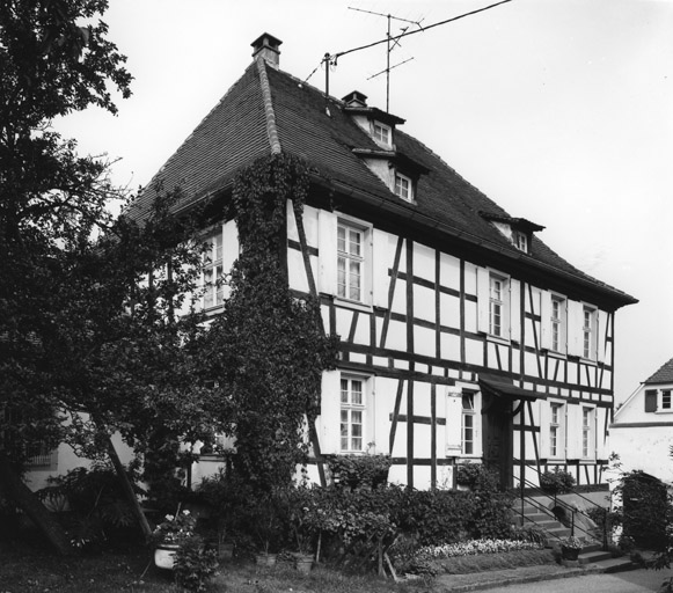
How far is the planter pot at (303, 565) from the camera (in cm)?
1165.6
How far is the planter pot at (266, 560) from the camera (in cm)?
1163.7
